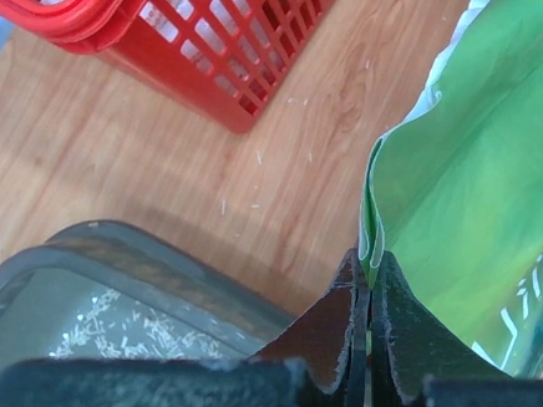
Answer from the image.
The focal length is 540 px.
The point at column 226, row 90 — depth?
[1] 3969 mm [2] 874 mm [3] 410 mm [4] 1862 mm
[3]
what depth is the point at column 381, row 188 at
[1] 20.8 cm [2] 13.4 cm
[2]
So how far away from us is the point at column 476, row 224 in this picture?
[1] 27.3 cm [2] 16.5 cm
[2]
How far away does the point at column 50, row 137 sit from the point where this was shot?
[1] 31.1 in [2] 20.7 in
[2]
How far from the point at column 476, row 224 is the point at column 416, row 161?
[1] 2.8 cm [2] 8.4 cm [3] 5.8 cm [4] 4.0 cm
[4]
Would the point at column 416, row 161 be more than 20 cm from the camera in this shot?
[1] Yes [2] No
[2]
